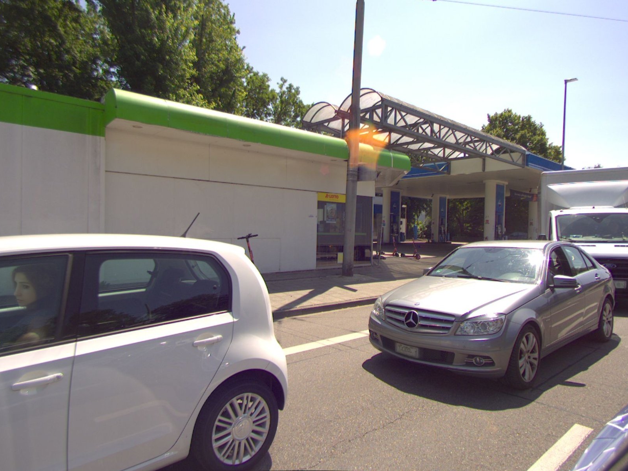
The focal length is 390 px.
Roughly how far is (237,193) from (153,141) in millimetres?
2446

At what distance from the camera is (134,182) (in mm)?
8715

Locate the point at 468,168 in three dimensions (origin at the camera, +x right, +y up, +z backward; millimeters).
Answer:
(9266, 3889, -23612)

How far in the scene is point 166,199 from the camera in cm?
919

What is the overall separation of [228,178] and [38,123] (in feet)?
13.8

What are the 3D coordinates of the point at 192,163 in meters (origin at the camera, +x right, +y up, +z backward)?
(-3.02, 1.72, -9.56)

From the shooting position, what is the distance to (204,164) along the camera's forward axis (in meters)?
9.77

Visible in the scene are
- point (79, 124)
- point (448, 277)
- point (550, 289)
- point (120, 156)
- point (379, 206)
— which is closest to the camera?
point (550, 289)

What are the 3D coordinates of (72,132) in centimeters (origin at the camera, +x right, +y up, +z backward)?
(-483, 199, -767)

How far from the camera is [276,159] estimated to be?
1117cm

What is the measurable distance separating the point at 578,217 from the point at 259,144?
8.96 m

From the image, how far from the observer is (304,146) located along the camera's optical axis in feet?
34.0

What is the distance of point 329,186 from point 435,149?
41.4 feet

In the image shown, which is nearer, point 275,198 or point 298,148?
point 298,148

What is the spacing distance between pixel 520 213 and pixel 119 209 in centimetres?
4998

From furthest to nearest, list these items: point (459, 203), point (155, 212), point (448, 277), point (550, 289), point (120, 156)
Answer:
1. point (459, 203)
2. point (155, 212)
3. point (120, 156)
4. point (448, 277)
5. point (550, 289)

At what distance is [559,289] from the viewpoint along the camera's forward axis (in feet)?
14.9

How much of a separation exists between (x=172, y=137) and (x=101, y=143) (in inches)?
63.2

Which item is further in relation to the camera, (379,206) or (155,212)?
(379,206)

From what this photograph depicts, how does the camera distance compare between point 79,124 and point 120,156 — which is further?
point 120,156

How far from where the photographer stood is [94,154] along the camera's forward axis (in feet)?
26.1

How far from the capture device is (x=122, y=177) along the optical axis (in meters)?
8.55

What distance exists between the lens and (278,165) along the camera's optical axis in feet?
36.9
